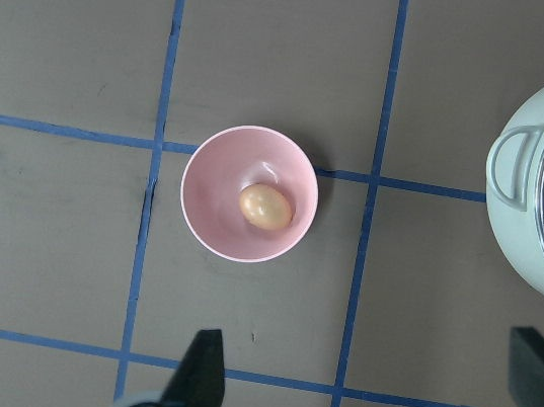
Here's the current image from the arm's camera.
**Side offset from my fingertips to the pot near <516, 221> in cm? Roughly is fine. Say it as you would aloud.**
Sixteen centimetres to the right.

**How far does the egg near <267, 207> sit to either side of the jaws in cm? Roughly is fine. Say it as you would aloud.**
Seven centimetres to the left.

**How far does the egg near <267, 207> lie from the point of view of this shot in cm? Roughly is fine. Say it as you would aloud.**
Forty-eight centimetres.

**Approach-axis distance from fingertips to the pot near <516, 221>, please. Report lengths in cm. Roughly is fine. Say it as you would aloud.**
Twenty-six centimetres.

